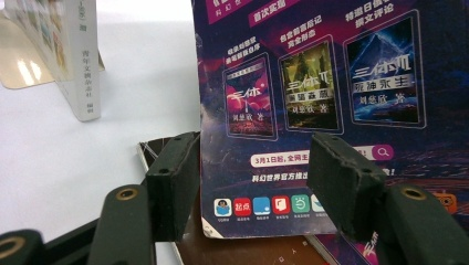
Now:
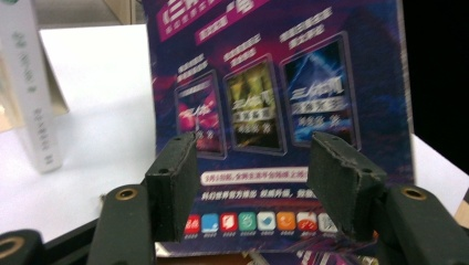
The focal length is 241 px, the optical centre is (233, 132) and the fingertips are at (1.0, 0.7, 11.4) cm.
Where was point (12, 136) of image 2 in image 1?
[54, 87]
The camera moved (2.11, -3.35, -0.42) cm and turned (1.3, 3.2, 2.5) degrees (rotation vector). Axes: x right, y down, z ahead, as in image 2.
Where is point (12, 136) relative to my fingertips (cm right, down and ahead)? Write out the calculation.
Same point in image 1: (54, 87)
Lens distortion: small
Corrected for the turn = (54, 87) rotated by (-1.3, -3.2, -2.5) degrees = (31, 99)
Shift in y = 99 - 136 = -37 px
Pixels from centre = 99 - 132 = -33 px
Depth = (focal length * move down - pixels from centre * move ahead) / shift = (241 * (-3.35) - (-33) * (-0.42)) / (-37) = (-807.35 - 13.86) / (-37) = -821.21 / (-37) = 22.2 cm
Right of the camera ~ -20.6 cm
Down from the camera ~ 0.3 cm
Offset = (right, down, depth) - fingertips = (-20.6, 0.3, 22.2) - (1.0, 0.7, 11.4) = (-21.6, -0.4, 10.8) cm
Is that point where the fingertips would close? no
